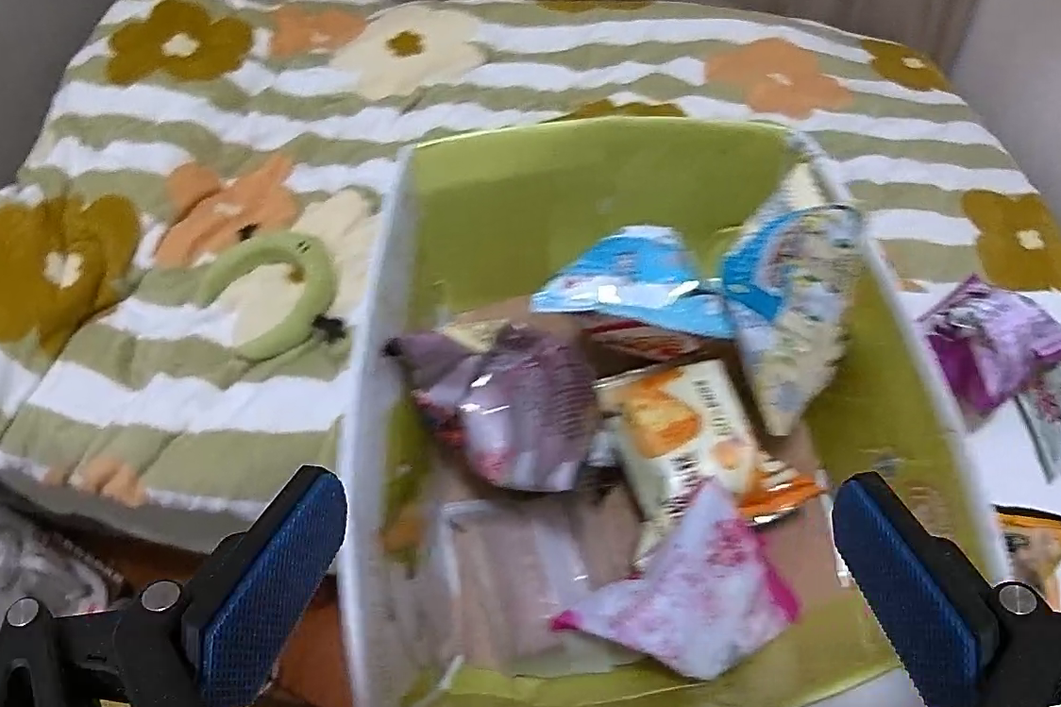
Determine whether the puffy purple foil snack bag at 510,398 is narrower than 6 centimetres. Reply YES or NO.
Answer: NO
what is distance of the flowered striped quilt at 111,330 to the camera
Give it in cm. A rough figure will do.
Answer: About 56 centimetres
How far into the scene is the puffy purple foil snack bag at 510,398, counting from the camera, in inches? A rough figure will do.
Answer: About 10 inches
